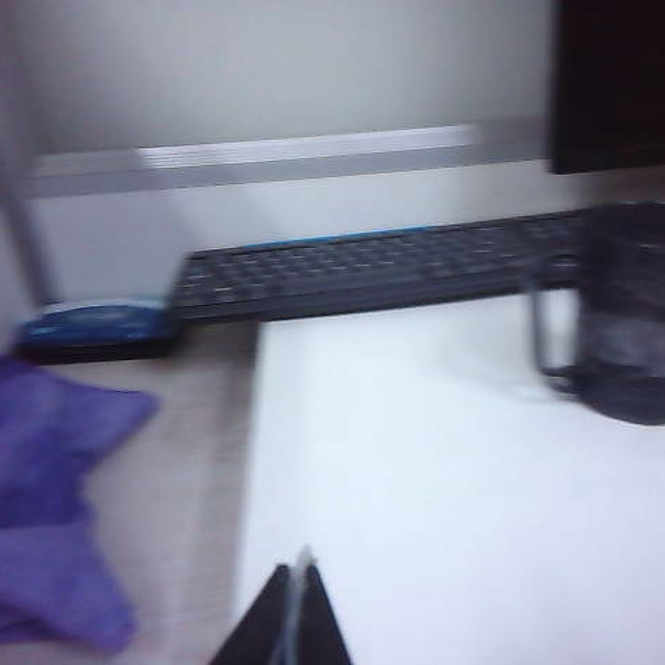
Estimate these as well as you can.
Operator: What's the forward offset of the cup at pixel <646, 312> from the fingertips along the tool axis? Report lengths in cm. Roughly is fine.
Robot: 21
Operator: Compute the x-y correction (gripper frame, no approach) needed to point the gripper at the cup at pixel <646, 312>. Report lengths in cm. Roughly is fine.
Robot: 15 to the right and 6 down
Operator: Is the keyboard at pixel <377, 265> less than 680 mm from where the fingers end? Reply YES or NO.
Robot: YES
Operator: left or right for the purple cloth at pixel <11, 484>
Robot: left
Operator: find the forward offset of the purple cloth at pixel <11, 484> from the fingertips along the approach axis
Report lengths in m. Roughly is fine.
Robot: 0.20
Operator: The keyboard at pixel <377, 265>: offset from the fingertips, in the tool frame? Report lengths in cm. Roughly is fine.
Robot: 2 to the right, 11 down and 40 forward
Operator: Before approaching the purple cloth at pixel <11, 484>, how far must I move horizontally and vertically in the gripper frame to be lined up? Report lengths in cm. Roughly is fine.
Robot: 18 to the left and 16 down
